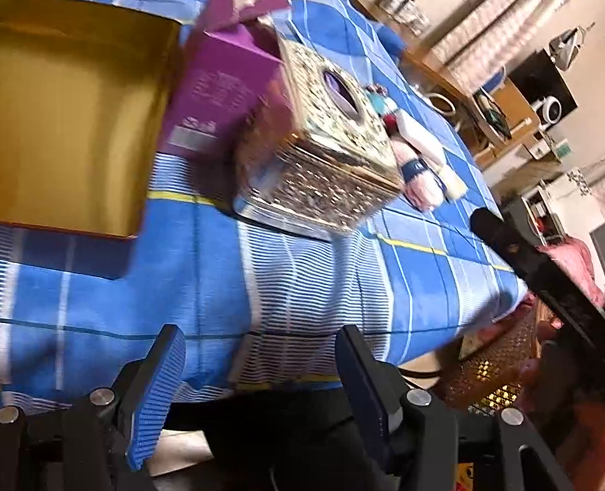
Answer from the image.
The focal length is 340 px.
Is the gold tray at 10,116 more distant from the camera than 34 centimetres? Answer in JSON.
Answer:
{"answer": false}
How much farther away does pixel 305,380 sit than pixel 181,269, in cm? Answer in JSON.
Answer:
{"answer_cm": 5.7}
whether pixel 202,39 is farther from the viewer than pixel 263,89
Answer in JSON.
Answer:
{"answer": false}
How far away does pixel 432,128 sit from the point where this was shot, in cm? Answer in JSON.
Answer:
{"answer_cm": 74.5}
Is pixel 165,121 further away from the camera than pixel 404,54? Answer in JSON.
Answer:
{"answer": false}
